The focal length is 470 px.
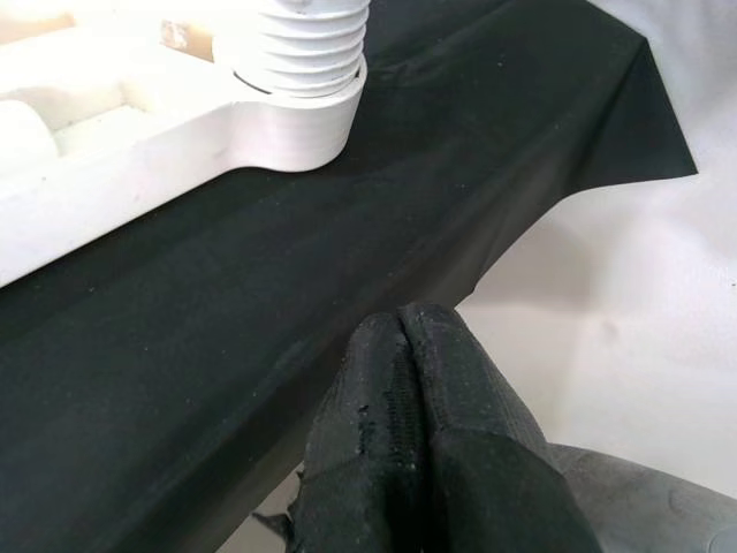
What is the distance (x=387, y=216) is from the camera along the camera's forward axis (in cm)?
23.8

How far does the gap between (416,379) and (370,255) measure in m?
0.154

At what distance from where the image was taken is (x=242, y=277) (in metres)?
0.202

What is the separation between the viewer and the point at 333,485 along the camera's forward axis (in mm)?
60

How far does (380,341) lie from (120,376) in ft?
0.435

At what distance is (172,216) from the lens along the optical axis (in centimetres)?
21.0

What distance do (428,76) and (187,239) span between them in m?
0.194

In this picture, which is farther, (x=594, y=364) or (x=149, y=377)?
(x=594, y=364)

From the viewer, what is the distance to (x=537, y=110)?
0.310 meters

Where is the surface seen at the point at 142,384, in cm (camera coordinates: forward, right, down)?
(17.0, -8.5, 3.9)

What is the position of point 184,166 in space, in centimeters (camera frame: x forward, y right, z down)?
(20.9, -8.4, -5.0)

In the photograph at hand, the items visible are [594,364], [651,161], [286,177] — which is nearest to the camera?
[286,177]

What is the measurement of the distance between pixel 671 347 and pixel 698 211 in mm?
176

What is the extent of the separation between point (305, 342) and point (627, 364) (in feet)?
1.677

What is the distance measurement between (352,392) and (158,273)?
0.153 m

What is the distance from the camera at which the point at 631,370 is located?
22.40 inches

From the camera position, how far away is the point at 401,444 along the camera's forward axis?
61 mm

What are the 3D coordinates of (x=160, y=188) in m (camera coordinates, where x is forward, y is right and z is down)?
(0.207, -0.094, -0.040)

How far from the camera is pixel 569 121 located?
321 millimetres

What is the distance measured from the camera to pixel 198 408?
0.170m

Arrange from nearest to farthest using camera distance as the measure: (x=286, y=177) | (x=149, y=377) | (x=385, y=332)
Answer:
(x=385, y=332)
(x=149, y=377)
(x=286, y=177)

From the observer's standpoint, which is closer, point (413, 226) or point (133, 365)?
point (133, 365)

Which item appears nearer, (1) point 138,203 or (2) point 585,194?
(1) point 138,203
